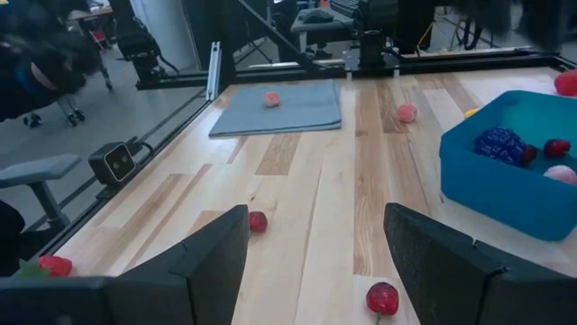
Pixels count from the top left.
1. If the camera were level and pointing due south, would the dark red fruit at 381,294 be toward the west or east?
west
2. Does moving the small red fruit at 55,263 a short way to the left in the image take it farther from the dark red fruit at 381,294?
yes
